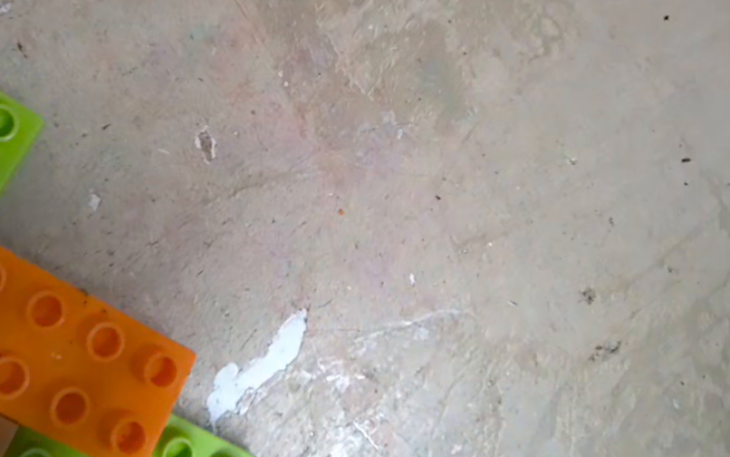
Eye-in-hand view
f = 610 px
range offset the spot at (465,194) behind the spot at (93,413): 83 mm
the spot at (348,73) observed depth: 217 mm
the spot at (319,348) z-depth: 203 mm
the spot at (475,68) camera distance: 245 mm
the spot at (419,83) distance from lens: 231 mm
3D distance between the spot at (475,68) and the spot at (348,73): 57 mm
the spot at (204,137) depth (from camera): 190 mm
